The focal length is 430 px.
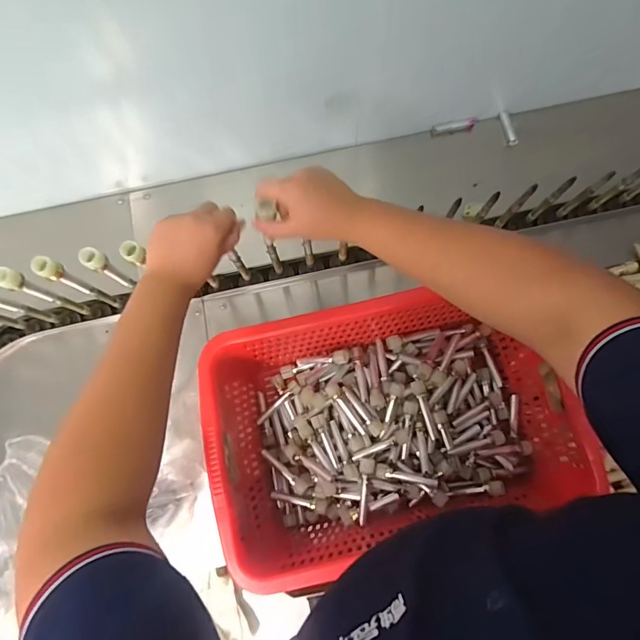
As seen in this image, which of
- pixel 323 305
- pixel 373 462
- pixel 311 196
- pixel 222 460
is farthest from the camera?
pixel 323 305

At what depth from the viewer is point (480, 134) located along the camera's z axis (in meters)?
0.777

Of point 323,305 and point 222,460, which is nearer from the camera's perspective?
point 222,460

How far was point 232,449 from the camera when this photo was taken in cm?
65.0

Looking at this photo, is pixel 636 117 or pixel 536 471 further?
pixel 636 117

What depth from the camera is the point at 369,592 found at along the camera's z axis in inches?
11.43

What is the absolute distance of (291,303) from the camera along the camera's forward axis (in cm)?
77.1

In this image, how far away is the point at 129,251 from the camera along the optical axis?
0.512 metres

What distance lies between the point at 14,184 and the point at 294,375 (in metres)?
0.628

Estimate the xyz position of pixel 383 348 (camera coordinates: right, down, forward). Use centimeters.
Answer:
(11.2, 5.0, 76.2)

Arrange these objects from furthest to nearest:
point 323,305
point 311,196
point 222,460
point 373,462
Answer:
1. point 323,305
2. point 373,462
3. point 222,460
4. point 311,196

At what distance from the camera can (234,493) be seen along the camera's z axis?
0.624m

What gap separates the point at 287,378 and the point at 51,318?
1.258ft

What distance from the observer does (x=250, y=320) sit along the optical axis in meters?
0.784

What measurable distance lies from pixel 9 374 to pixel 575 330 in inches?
32.92

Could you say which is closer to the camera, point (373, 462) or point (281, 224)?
point (281, 224)

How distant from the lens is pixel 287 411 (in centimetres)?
76.6

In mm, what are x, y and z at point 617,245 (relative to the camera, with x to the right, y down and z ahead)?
(494, -124, 717)

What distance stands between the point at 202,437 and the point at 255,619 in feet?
1.104

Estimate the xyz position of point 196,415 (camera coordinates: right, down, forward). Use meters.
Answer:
(-0.183, 0.141, 0.640)

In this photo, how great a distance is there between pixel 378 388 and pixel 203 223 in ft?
1.353

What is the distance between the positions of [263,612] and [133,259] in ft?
2.045

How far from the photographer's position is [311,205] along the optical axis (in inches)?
18.11
